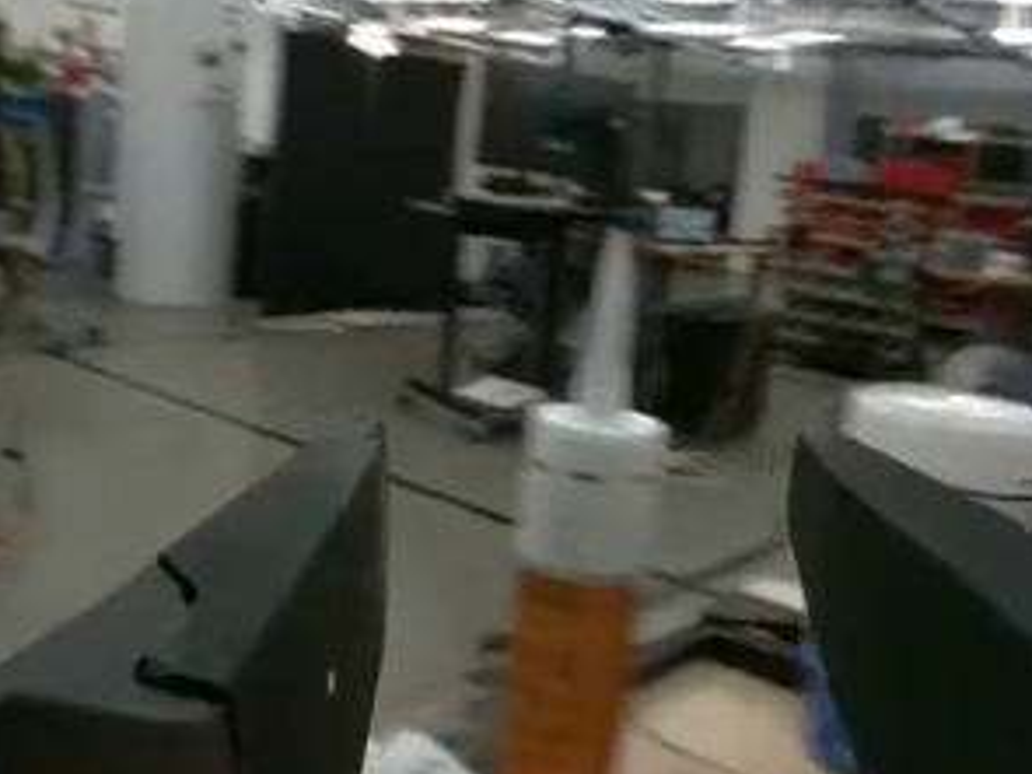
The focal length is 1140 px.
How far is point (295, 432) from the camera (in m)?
4.171
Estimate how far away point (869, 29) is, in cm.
586.8
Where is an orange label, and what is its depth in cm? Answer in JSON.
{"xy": [568, 635], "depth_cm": 41.7}
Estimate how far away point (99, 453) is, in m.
3.750
